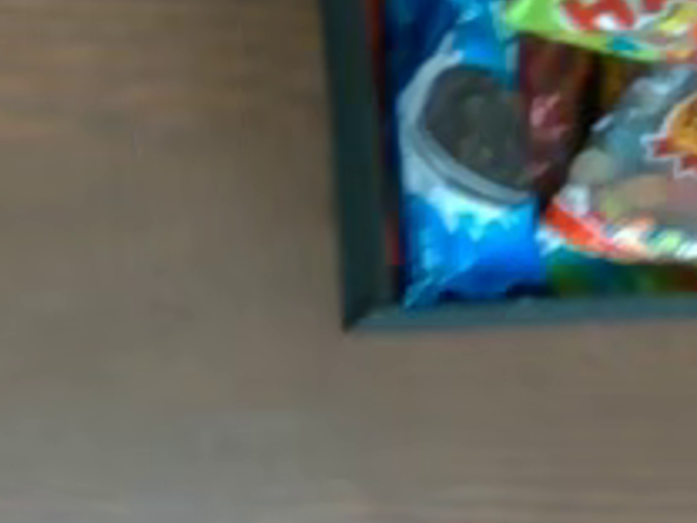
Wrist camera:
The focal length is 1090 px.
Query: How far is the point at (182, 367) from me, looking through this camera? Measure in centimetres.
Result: 41.5 cm
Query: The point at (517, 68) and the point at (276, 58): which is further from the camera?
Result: the point at (276, 58)
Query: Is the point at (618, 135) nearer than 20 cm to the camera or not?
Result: no
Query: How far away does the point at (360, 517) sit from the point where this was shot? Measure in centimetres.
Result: 41.5 cm
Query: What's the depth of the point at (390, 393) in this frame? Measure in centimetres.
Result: 42.4 cm
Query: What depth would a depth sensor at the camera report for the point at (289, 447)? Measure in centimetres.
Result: 41.6 cm
